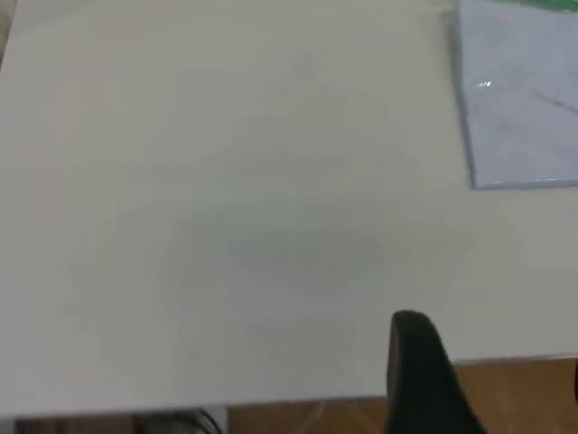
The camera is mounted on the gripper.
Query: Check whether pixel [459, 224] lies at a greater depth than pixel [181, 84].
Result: Nope.
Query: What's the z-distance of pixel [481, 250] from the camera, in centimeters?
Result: Approx. 46.9 cm.
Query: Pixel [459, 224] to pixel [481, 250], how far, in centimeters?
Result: Approx. 2.9 cm.
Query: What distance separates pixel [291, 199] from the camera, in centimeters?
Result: Approx. 49.8 cm.
